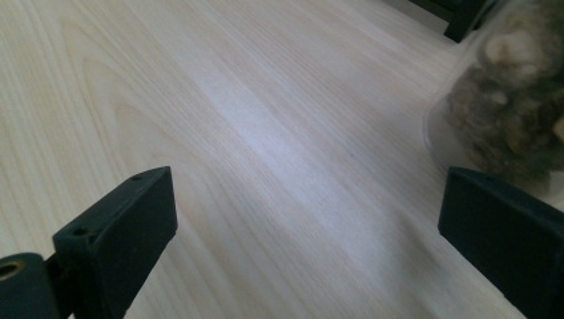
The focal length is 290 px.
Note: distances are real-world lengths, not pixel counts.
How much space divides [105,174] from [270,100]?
83 millimetres

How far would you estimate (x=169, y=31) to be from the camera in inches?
6.63

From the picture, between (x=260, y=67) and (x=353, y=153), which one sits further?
(x=260, y=67)

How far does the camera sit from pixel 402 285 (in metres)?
0.10

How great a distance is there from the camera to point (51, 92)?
151mm

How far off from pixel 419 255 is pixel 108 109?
15.6cm

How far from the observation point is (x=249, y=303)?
103mm

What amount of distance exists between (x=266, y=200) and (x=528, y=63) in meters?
0.10

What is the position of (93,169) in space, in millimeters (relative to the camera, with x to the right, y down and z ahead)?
(-85, 5, 130)

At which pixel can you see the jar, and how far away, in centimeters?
(512, 100), 8.8 centimeters

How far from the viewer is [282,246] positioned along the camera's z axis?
0.11 metres

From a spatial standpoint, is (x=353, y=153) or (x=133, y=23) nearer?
(x=353, y=153)

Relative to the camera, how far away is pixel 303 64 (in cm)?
15.3

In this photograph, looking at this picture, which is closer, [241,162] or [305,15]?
[241,162]

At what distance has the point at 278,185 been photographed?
4.85 inches

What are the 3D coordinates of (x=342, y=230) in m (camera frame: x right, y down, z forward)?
(0.024, 0.028, 0.114)

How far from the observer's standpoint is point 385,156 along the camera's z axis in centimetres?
12.8

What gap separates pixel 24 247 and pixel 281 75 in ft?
0.44
